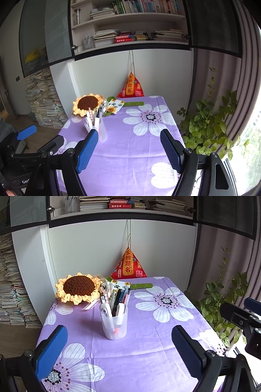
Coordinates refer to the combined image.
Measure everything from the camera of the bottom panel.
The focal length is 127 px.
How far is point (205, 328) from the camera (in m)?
0.355
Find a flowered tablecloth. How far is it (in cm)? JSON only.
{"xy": [141, 358], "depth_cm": 29.2}
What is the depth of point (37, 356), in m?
0.062
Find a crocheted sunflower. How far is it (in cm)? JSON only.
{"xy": [78, 287], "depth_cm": 46.9}
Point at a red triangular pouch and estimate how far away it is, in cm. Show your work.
Pixel: (129, 265)
Edges: (119, 262), (144, 277)
Size in pixels = sqrt((144 - 119)**2 + (277 - 262)**2) = 29 px
True size ~ 17.4 cm
Distance from the camera = focal length * true size / size in pixels = 127 * 17.4 / 29 = 76.2 cm
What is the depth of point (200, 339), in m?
0.320
